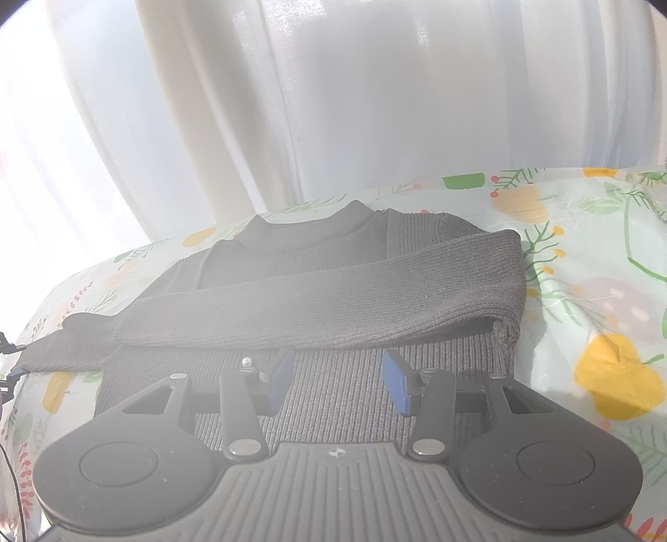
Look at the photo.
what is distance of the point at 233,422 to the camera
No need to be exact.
7 cm
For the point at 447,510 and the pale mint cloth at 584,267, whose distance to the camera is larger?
the pale mint cloth at 584,267
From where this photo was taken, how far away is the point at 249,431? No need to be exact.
6 cm
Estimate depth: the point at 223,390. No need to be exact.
8 cm
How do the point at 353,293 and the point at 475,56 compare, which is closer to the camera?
the point at 353,293
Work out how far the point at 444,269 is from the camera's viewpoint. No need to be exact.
23 cm
